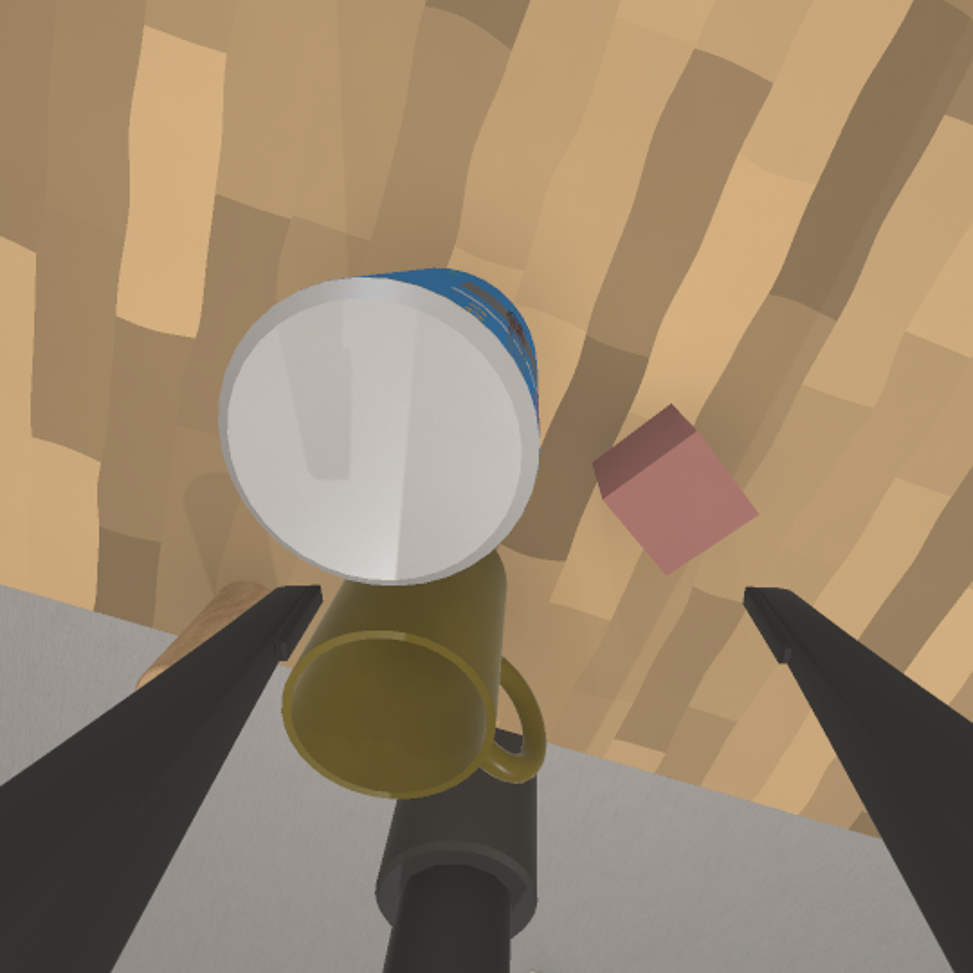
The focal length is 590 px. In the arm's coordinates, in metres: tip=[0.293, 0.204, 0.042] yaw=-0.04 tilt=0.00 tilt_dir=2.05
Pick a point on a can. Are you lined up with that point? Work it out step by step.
Can: pixel (386, 424)
Going straight down, the gripper lands at: (532, 428)
Error right in the image ≈ -0.032 m
Error up in the image ≈ 0.033 m
Image right, in the arm's axes = (cos(yaw), sin(yaw)) = (cos(-0.04), sin(-0.04)) = (0.999, -0.040)
Image up, in the arm's axes = (-sin(yaw), cos(yaw)) = (0.040, 0.999)
Move = error right * image right + error up * image up = -0.032 * (0.999, -0.040) + 0.033 * (0.040, 0.999) = (-0.031, 0.034) m
New position = tip + move = (0.293, 0.204) + (-0.031, 0.034) = (0.262, 0.238) m
Length of the move = sqrt((-0.031)^2 + 0.034^2) = 0.046 m
Lined up (within 0.02 m)? 0.046 >= 0.02, so no
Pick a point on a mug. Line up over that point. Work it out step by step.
Mug: pixel (408, 691)
Going straight down, the gripper lands at: (532, 428)
Error right in the image ≈ -0.053 m
Error up in the image ≈ -0.104 m
Image right, in the arm's axes = (cos(yaw), sin(yaw)) = (cos(-0.04), sin(-0.04)) = (0.999, -0.040)
Image up, in the arm's axes = (-sin(yaw), cos(yaw)) = (0.040, 0.999)
Move = error right * image right + error up * image up = -0.053 * (0.999, -0.040) + (-0.104) * (0.040, 0.999) = (-0.057, -0.102) m
New position = tip + move = (0.293, 0.204) + (-0.057, -0.102) = (0.236, 0.102) m
Length of the move = sqrt((-0.057)^2 + (-0.102)^2) = 0.117 m
Lined up before moving (within 0.02 m)? 0.117 >= 0.02, so no
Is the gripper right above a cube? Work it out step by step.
Cube: pixel (671, 491)
Going straight down, the gripper lands at: (532, 428)
Error right in the image ≈ 0.049 m
Error up in the image ≈ -0.011 m
Image right, in the arm's axes = (cos(yaw), sin(yaw)) = (cos(-0.04), sin(-0.04)) = (0.999, -0.040)
Image up, in the arm's axes = (-sin(yaw), cos(yaw)) = (0.040, 0.999)
Move = error right * image right + error up * image up = 0.049 * (0.999, -0.040) + (-0.011) * (0.040, 0.999) = (0.049, -0.013) m
New position = tip + move = (0.293, 0.204) + (0.049, -0.013) = (0.342, 0.191) m
Length of the move = sqrt(0.049^2 + (-0.013)^2) = 0.051 m
Lined up (within 0.02 m)? 0.051 >= 0.02, so no
